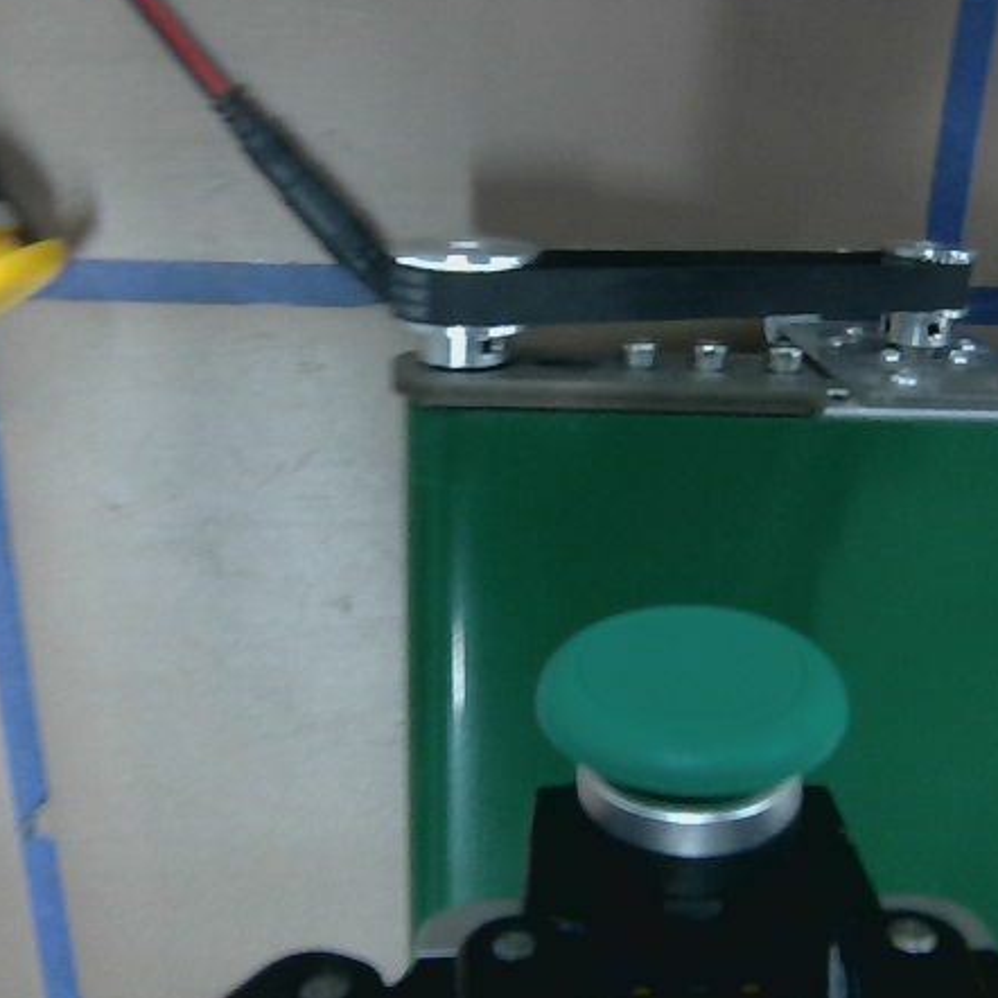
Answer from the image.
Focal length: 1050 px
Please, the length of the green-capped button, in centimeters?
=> 3.7 centimeters
